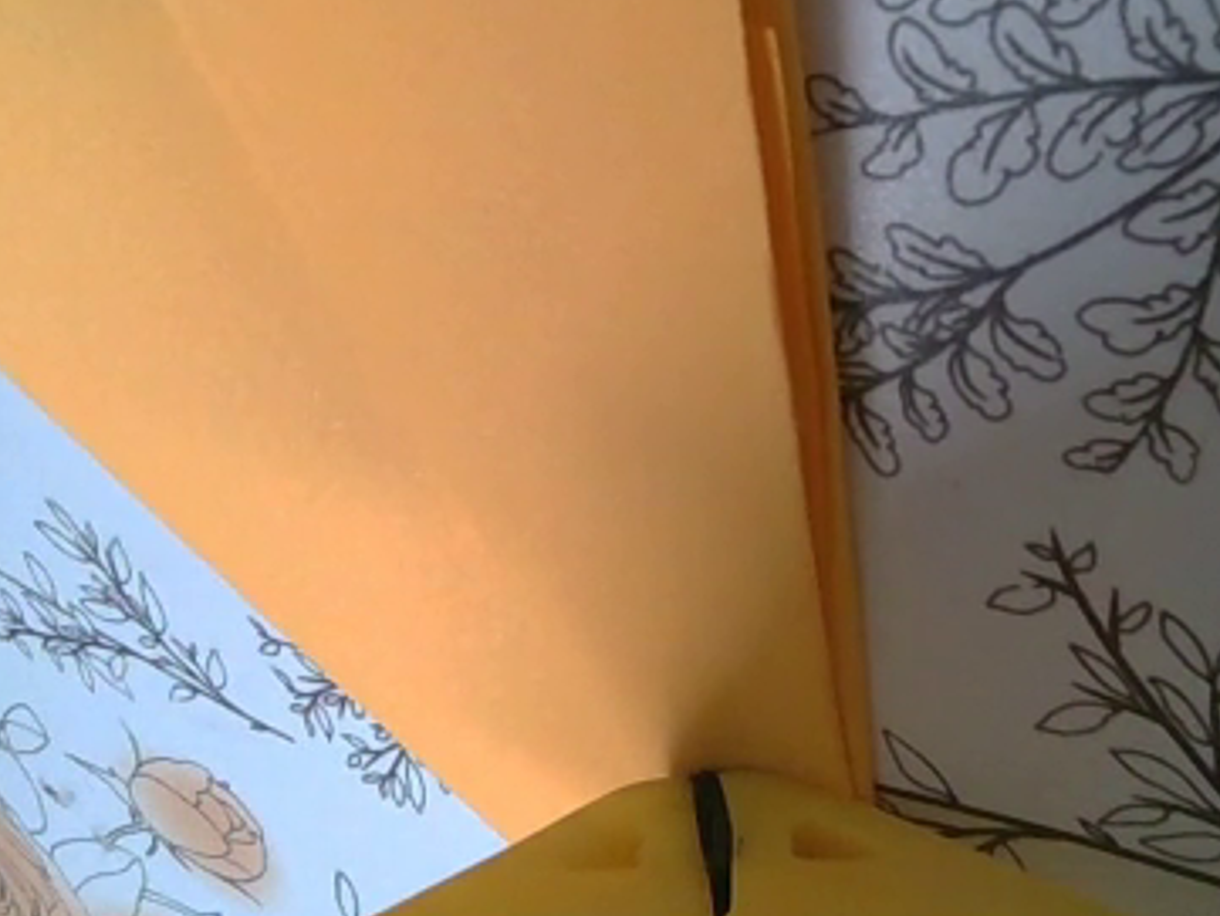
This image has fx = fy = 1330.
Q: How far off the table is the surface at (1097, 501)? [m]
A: roughly 0.000m
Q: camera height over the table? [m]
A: roughly 0.059m
